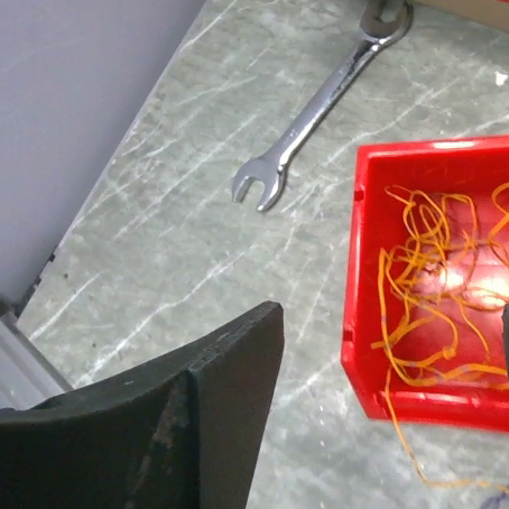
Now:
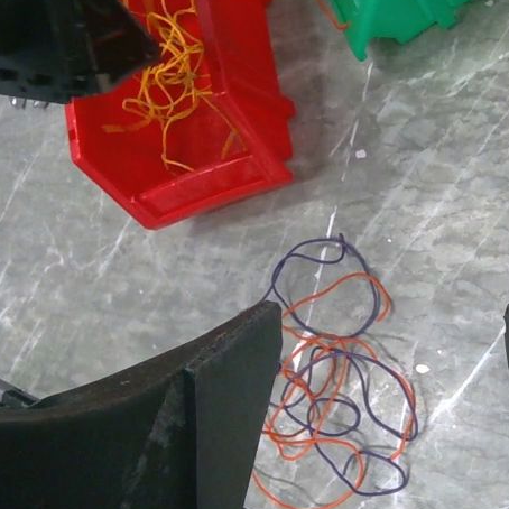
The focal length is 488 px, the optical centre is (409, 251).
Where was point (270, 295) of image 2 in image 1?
out of view
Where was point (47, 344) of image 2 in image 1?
hidden
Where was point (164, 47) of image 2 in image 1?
[430, 228]
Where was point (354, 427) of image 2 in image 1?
out of view
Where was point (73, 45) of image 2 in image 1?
moved
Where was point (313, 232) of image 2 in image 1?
out of view
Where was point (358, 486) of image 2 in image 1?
out of view
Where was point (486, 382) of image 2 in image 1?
out of view
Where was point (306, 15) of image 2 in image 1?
out of view
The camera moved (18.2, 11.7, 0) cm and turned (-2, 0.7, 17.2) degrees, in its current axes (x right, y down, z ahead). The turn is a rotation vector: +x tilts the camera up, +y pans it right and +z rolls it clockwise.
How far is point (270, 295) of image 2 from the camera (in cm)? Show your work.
Same point in image 1: out of view, so can't triangulate
Depth ≈ 33.7 cm
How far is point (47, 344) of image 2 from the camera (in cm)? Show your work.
Same point in image 1: hidden, so can't triangulate
Depth ≈ 40.8 cm
